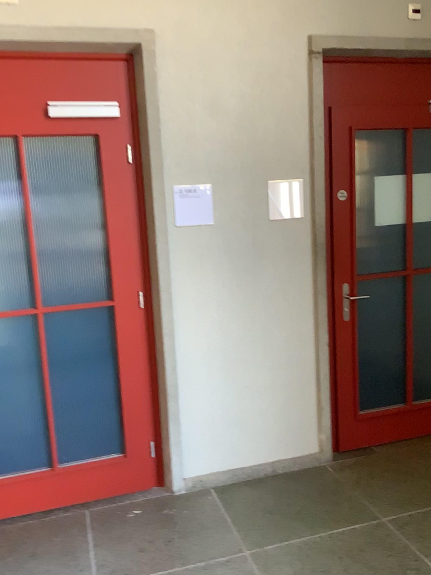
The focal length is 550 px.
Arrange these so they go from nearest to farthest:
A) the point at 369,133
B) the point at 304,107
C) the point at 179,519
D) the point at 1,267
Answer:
the point at 179,519 < the point at 304,107 < the point at 369,133 < the point at 1,267

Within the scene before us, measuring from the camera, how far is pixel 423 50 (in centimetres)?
318

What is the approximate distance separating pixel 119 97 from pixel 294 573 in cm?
239

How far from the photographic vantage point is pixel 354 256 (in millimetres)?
3336

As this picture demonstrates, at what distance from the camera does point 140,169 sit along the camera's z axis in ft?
9.39

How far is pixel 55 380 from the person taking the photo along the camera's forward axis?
2.90 m

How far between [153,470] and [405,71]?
2.78 metres

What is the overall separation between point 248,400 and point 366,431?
883 millimetres

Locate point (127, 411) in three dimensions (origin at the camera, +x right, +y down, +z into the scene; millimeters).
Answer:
(-488, 688, 3059)

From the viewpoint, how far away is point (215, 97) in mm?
2885

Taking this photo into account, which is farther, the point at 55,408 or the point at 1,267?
the point at 1,267

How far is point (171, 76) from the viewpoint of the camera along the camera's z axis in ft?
9.22

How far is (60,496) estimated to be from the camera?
3.00 m

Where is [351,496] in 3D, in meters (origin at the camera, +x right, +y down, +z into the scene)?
(0.73, 1.12, 2.96)

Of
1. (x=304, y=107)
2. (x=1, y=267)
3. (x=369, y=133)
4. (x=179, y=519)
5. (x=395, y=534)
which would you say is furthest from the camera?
(x=1, y=267)

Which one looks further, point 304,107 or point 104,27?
point 304,107

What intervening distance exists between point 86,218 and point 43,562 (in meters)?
1.67

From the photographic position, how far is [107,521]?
2838mm

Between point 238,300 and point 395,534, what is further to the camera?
point 238,300

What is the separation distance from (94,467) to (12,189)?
156 cm

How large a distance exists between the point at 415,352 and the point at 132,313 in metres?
1.85

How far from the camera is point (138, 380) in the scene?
3.06m

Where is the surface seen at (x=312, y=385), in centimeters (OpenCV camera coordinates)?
(59, 59, 332)
